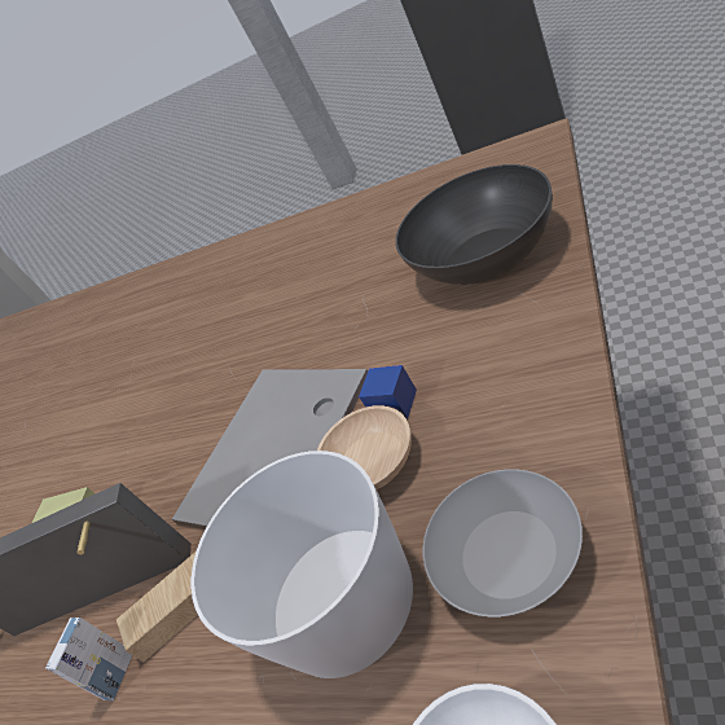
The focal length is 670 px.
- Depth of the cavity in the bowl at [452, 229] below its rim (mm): 56 millimeters
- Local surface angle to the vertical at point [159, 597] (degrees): 90°
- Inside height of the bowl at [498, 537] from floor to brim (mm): 22 millimeters
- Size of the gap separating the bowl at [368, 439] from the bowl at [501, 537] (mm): 60 millimeters
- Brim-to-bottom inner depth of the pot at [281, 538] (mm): 88 millimeters
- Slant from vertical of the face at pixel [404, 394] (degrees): 0°
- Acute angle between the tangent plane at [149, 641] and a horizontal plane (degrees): 89°
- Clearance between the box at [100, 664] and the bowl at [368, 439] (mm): 214 millimeters
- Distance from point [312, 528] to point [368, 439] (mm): 104 millimeters
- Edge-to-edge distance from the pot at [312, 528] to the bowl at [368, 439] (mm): 18 millimeters
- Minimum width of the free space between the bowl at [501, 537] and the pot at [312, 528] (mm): 14 millimeters
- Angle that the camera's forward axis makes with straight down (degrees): 53°
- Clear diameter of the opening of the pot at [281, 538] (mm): 141 millimeters
